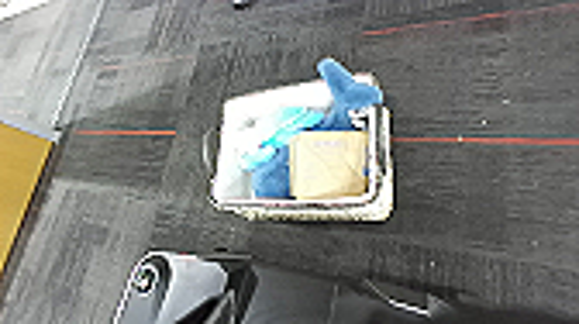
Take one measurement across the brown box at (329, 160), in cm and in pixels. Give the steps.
Actual span ≈ 13.5 cm
Endpoints: (329, 132), (329, 198)
Span in the image = 198 - 132 = 66 px
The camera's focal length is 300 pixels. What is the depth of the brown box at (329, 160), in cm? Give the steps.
Distance from the camera = focal length · actual span / span in the image = 300 · 13.5 / 66 = 61.4 cm
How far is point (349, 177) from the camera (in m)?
0.63
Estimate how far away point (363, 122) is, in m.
0.68
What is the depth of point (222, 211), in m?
0.90
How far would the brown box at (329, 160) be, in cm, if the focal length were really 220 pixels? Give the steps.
Distance from the camera = focal length · actual span / span in the image = 220 · 13.5 / 66 = 45.0 cm
